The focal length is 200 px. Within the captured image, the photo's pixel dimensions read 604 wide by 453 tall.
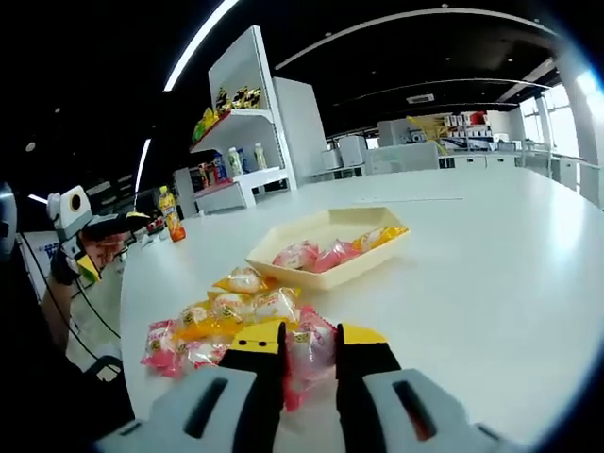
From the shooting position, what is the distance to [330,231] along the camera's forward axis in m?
0.337

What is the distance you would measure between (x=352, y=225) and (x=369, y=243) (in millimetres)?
124

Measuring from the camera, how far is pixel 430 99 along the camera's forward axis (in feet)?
13.962

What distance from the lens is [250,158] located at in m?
1.204

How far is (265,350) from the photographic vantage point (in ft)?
0.230

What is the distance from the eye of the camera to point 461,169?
711mm

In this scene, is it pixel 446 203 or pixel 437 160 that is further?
pixel 437 160

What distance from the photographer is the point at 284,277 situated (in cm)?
20.0

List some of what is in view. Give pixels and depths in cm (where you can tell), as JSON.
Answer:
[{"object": "scattered marshmallows", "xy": [222, 321], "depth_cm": 14.7}, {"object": "pink-wrapped marshmallow", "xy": [310, 354], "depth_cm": 8.4}, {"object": "white table", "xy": [491, 283]}, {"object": "shallow cream bowl", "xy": [326, 247]}]

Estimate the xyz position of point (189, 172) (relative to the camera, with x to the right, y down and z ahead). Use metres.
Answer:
(-4.130, -1.875, 5.682)

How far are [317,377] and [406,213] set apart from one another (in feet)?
1.117

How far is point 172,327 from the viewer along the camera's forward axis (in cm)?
14.6

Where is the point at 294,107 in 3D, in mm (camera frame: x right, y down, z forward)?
(-259, -1982, 2848)

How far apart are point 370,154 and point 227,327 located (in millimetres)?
1156

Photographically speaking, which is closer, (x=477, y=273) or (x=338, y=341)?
(x=338, y=341)

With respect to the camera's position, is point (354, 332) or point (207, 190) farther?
point (207, 190)

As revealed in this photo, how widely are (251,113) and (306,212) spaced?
78.4 cm

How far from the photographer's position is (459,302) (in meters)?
0.121
